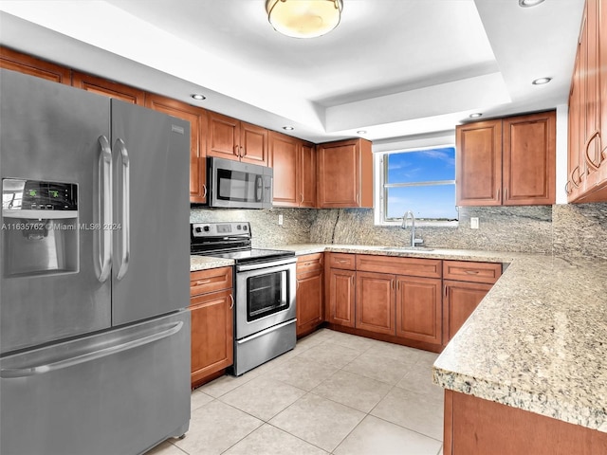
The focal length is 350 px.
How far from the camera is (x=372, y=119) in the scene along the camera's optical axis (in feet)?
11.1

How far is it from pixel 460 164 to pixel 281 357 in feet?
8.03

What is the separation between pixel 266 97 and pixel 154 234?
167 centimetres

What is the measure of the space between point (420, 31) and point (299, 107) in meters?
1.36

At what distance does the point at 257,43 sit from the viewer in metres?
2.37

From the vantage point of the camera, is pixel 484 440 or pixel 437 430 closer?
pixel 484 440

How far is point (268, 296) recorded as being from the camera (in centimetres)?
298

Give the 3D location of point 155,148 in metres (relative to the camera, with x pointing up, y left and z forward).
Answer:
(0.41, 0.77, 1.81)

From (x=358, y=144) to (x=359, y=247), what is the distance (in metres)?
1.18

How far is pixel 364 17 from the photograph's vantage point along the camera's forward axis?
81.5 inches

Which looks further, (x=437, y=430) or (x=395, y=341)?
(x=395, y=341)

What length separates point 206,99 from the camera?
2648mm

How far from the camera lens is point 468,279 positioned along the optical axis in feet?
9.90

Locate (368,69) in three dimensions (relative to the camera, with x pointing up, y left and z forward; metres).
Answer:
(1.26, -0.52, 2.78)

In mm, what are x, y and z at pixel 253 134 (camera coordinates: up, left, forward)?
(900, 480, 3361)

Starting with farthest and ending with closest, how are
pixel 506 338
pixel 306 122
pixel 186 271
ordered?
pixel 306 122 → pixel 186 271 → pixel 506 338

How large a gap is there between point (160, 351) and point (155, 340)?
3.0 inches

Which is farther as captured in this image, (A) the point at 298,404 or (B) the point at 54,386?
(A) the point at 298,404

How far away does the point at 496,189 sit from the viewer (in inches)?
124

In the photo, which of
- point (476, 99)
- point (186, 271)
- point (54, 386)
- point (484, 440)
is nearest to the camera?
point (484, 440)

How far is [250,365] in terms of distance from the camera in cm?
279

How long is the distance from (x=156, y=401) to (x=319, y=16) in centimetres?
218

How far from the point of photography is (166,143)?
6.12ft
